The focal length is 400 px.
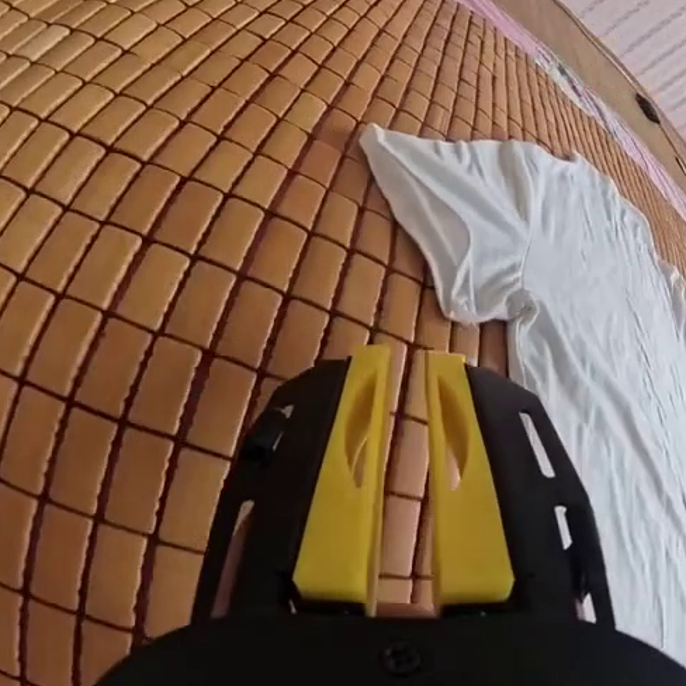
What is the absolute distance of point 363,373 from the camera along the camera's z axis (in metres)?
0.108

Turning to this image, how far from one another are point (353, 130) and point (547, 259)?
0.640 ft

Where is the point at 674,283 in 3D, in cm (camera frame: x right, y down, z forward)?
(48.6, -9.3, 44.9)

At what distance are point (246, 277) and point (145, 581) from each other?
136 mm

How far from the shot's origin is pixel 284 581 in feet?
0.206

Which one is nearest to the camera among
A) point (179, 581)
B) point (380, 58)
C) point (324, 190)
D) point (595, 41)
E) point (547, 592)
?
point (547, 592)

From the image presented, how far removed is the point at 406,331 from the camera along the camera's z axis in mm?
213

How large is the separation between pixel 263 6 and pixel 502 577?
391 millimetres

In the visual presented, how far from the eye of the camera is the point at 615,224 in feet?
1.316

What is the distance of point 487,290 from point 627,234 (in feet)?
1.082

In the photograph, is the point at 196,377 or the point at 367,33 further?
the point at 367,33

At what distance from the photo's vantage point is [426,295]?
0.228 meters

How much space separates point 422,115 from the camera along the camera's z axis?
0.961ft

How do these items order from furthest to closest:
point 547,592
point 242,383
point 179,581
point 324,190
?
point 324,190 > point 242,383 > point 179,581 > point 547,592

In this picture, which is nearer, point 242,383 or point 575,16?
point 242,383

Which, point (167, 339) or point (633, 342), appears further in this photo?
point (633, 342)

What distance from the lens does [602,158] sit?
47.6 cm

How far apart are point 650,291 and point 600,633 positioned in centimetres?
51.6

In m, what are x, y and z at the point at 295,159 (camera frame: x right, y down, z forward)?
(-0.030, -0.107, 0.221)

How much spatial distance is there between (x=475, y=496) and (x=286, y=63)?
11.69 inches

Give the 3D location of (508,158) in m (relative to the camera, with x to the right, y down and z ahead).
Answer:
(0.147, -0.173, 0.321)

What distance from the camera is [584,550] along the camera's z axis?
0.059m

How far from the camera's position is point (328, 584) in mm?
61
